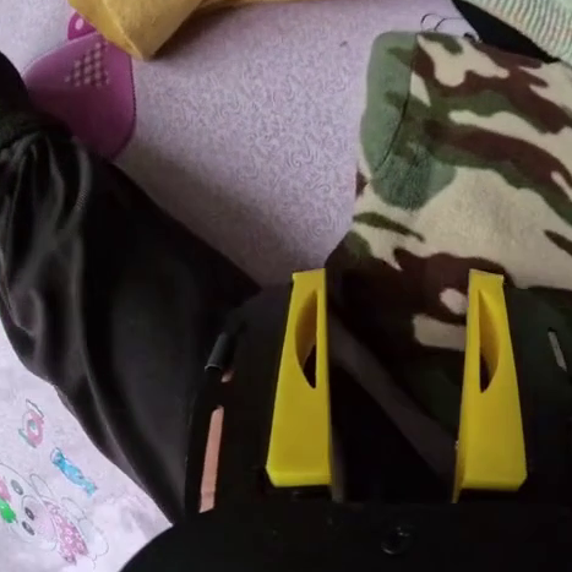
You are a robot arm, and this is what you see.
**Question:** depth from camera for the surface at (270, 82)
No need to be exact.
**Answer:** about 258 millimeters

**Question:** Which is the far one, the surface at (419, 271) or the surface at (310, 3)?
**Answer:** the surface at (310, 3)

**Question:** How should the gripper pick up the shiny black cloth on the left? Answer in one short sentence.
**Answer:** Pinch a fold of the cloth firmly and lift it slowly so it doesn't slip.

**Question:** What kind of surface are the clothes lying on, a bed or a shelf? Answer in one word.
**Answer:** Bed

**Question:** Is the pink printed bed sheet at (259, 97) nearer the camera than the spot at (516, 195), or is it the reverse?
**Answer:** the spot at (516, 195)

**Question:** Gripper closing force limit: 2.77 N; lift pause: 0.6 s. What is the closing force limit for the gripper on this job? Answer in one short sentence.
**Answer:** The closing force limit is 2.77 N.

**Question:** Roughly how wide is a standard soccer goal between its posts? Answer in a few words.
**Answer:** About 7.3 metres

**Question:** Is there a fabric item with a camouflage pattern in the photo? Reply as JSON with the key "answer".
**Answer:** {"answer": "yes"}

